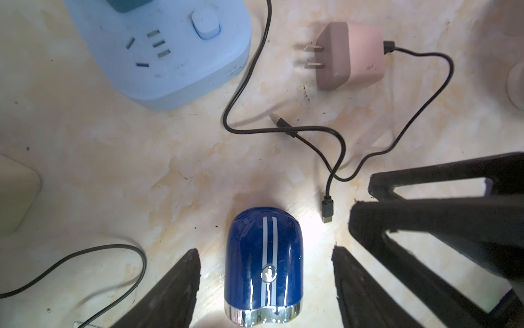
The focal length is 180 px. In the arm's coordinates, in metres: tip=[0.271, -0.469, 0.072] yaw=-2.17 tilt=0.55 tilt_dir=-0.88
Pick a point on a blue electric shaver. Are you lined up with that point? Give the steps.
Blue electric shaver: pixel (265, 266)
Going straight down, the gripper lands at: (256, 242)
Offset right in the picture ≈ 0.005 m
Offset up in the picture ≈ -0.015 m
Picture right, in the arm's axes = (cos(yaw), sin(yaw)) = (cos(-2.17), sin(-2.17)) = (-0.564, -0.826)
Picture up, in the arm's axes = (-sin(yaw), cos(yaw)) = (0.826, -0.564)
Move = offset right × picture right + offset up × picture up = 0.005 × (-0.564, -0.826) + (-0.015) × (0.826, -0.564) = (-0.015, 0.004) m
New position = tip + move = (0.271, -0.469) + (-0.015, 0.004) = (0.256, -0.465) m
Distance to move = √((-0.015)² + 0.004²) = 0.016 m
Lined up (within 0.02 m)? 0.016 < 0.02, so yes
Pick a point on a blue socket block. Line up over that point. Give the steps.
Blue socket block: pixel (158, 48)
Going straight down, the gripper lands at: (256, 242)
Offset right in the picture ≈ -0.061 m
Offset up in the picture ≈ 0.116 m
Picture right, in the arm's axes = (cos(yaw), sin(yaw)) = (cos(-2.17), sin(-2.17)) = (-0.564, -0.826)
Picture up, in the arm's axes = (-sin(yaw), cos(yaw)) = (0.826, -0.564)
Move = offset right × picture right + offset up × picture up = -0.061 × (-0.564, -0.826) + 0.116 × (0.826, -0.564) = (0.130, -0.015) m
New position = tip + move = (0.271, -0.469) + (0.130, -0.015) = (0.401, -0.484) m
Distance to move = √(0.130² + (-0.015)²) = 0.131 m
Lined up to begin with (within 0.02 m)? 0.131 ≥ 0.02, so no
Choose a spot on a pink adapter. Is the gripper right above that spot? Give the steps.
Pink adapter: pixel (351, 55)
Going straight down, the gripper lands at: (256, 242)
Offset right in the picture ≈ 0.072 m
Offset up in the picture ≈ 0.125 m
Picture right, in the arm's axes = (cos(yaw), sin(yaw)) = (cos(-2.17), sin(-2.17)) = (-0.564, -0.826)
Picture up, in the arm's axes = (-sin(yaw), cos(yaw)) = (0.826, -0.564)
Move = offset right × picture right + offset up × picture up = 0.072 × (-0.564, -0.826) + 0.125 × (0.826, -0.564) = (0.063, -0.130) m
New position = tip + move = (0.271, -0.469) + (0.063, -0.130) = (0.334, -0.599) m
Distance to move = √(0.063² + (-0.130)²) = 0.144 m
Lined up (within 0.02 m)? 0.144 ≥ 0.02, so no
